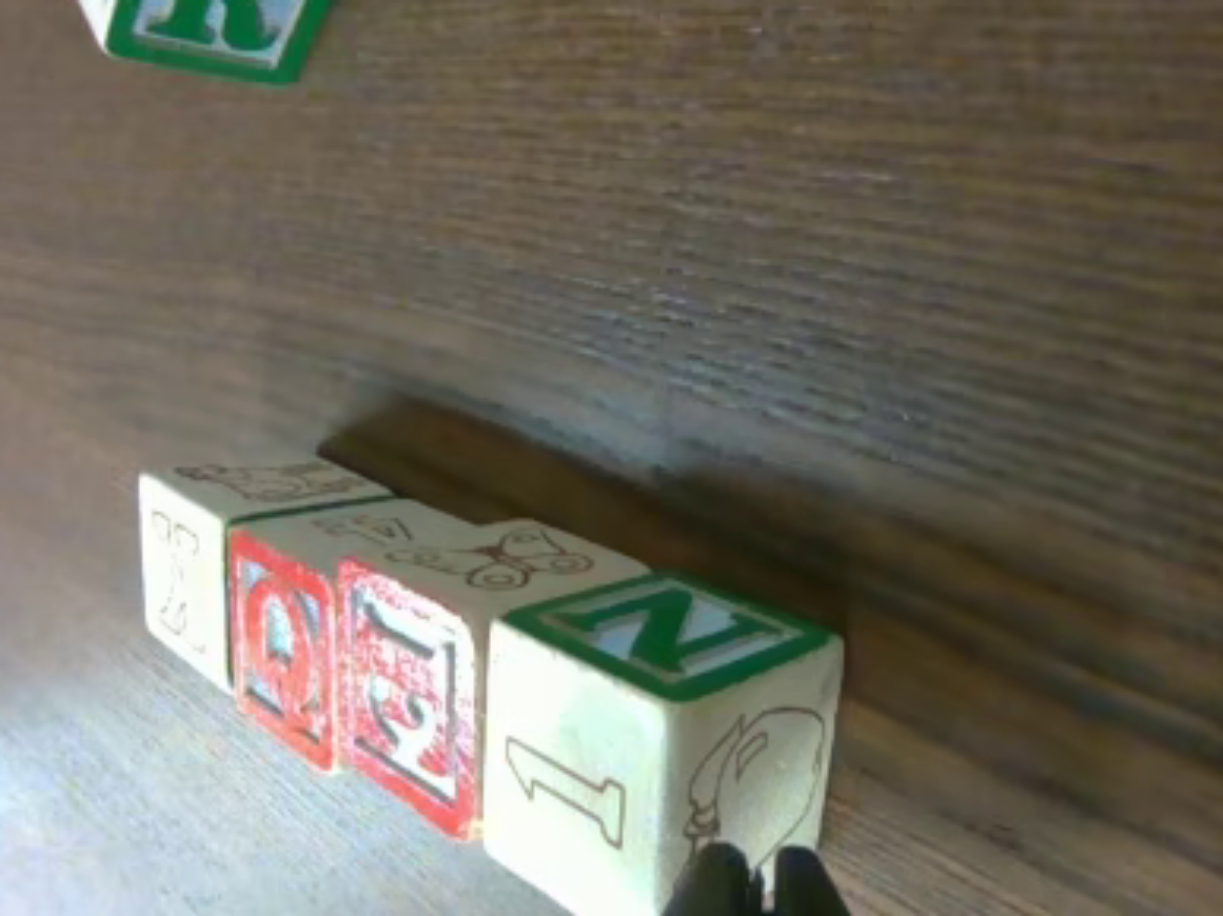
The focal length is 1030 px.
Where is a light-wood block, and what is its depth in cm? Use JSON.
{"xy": [668, 683], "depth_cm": 10.2}
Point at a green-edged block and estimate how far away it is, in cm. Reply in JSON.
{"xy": [197, 14], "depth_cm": 15.5}
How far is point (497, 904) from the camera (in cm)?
17.6
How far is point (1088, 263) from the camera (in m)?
0.099
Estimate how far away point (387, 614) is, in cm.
12.5
